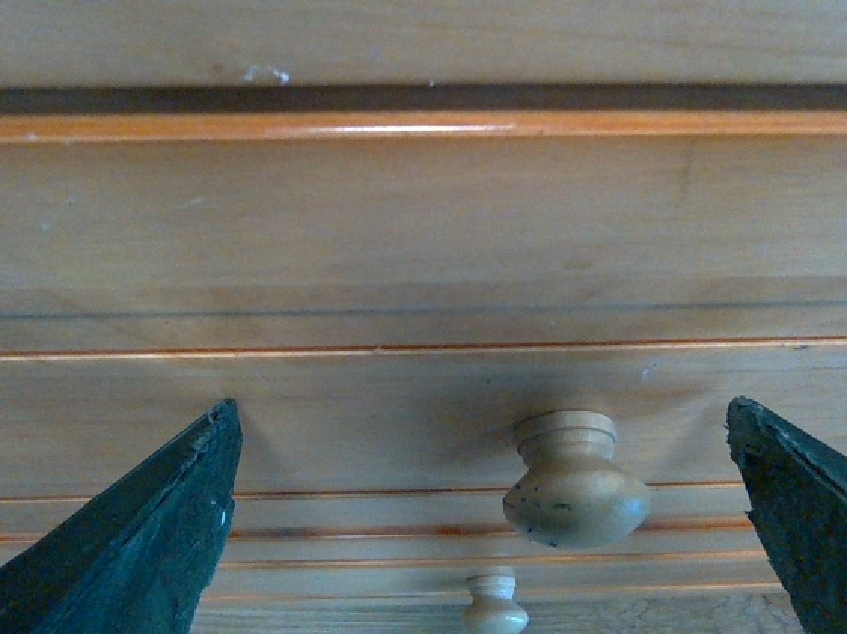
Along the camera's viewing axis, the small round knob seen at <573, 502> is 0.095 meters out.
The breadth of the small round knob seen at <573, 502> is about 0.019 meters.
